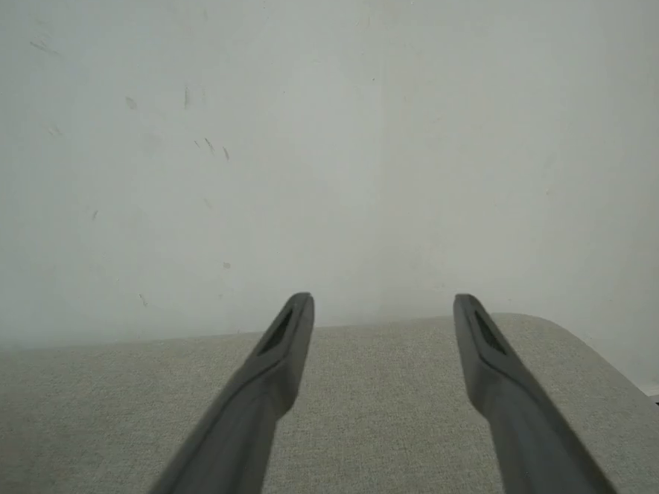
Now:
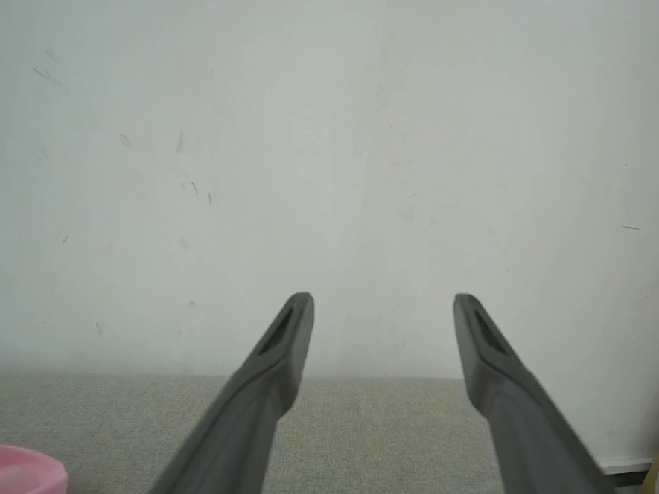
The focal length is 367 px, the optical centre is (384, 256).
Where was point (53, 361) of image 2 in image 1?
[107, 335]
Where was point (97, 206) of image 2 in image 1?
[117, 177]
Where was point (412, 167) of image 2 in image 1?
[432, 90]
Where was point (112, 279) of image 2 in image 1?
[146, 249]
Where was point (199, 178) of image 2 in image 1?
[211, 134]
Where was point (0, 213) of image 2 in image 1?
[29, 197]
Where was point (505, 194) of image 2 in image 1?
[540, 108]
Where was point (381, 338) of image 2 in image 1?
[420, 280]
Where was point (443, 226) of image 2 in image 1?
[473, 153]
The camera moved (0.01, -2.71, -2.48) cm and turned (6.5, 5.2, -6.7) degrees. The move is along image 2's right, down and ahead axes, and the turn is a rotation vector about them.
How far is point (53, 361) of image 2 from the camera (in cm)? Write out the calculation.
In image 1: (107, 335)
Lens distortion: too large to triangulate
Depth by eye ≈ 51.8 cm
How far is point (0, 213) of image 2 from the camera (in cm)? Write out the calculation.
In image 1: (29, 197)
Lens distortion: too large to triangulate
Depth by eye ≈ 44.6 cm
